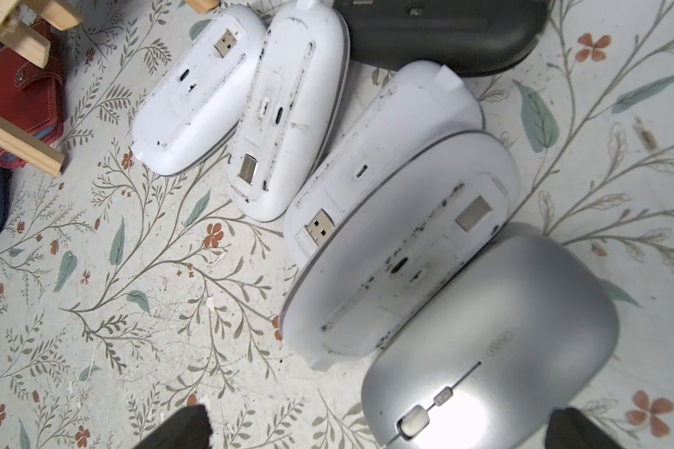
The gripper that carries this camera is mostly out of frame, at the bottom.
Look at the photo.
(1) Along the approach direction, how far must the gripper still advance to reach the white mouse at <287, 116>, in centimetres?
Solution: 12.1 centimeters.
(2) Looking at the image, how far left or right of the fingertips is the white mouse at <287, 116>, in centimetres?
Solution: Left by 4.8 centimeters.
